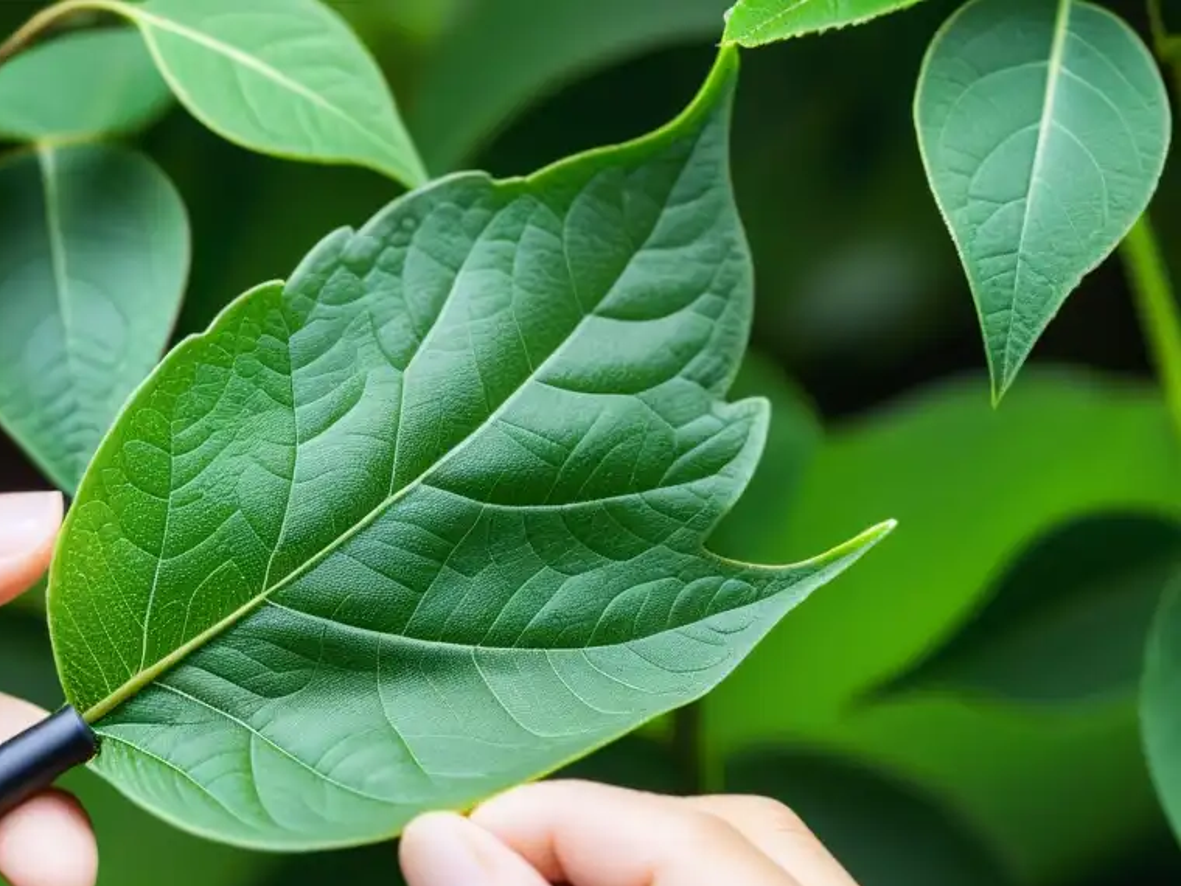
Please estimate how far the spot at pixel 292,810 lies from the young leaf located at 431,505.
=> 5.4cm
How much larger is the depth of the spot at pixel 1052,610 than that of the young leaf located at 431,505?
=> 13.2cm
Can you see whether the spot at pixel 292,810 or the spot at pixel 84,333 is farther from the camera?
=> The spot at pixel 84,333
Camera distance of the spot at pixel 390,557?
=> 34.4cm
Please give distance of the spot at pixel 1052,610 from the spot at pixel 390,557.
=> 19.8cm
